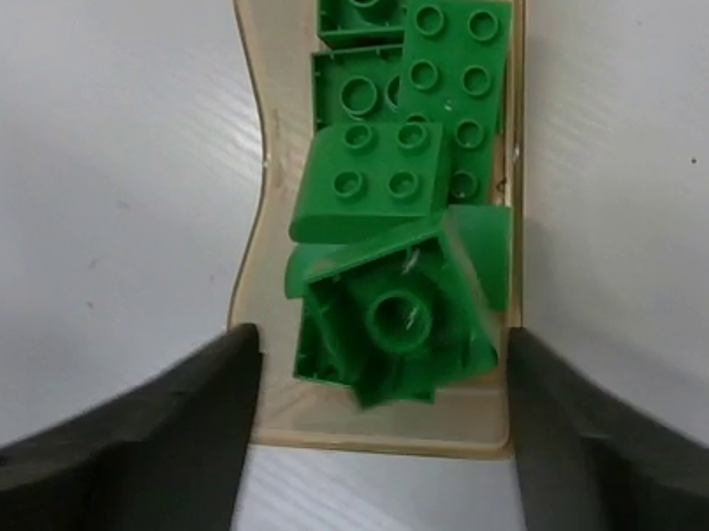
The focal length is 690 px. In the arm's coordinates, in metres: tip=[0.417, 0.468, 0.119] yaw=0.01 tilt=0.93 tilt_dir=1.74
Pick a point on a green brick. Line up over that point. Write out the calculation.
Green brick: pixel (394, 312)
Going straight down, the gripper lands at: (390, 338)
Offset right in the image: about 0.001 m
Offset up in the image: about 0.006 m
Image right, in the arm's axes = (cos(yaw), sin(yaw)) = (cos(0.01), sin(0.01)) = (1.000, 0.010)
Image up, in the arm's axes = (-sin(yaw), cos(yaw)) = (-0.010, 1.000)
Move = offset right * image right + offset up * image up = 0.001 * (1.000, 0.010) + 0.006 * (-0.010, 1.000) = (0.001, 0.006) m
Goal = tip + move = (0.417, 0.468) + (0.001, 0.006) = (0.418, 0.474) m
Distance to move = sqrt(0.001^2 + 0.006^2) = 0.006 m
Already lined up (within 0.02 m)? 0.006 < 0.02, so yes
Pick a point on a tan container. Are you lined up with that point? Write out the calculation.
Tan container: pixel (375, 431)
Going straight down, the gripper lands at: (390, 338)
Offset right in the image: about -0.012 m
Offset up in the image: about -0.029 m
Image right, in the arm's axes = (cos(yaw), sin(yaw)) = (cos(0.01), sin(0.01)) = (1.000, 0.010)
Image up, in the arm's axes = (-sin(yaw), cos(yaw)) = (-0.010, 1.000)
Move = offset right * image right + offset up * image up = -0.012 * (1.000, 0.010) + (-0.029) * (-0.010, 1.000) = (-0.012, -0.029) m
Goal = tip + move = (0.417, 0.468) + (-0.012, -0.029) = (0.405, 0.439) m
Distance to move = sqrt((-0.012)^2 + (-0.029)^2) = 0.031 m
Lined up (within 0.02 m)? 0.031 >= 0.02, so no
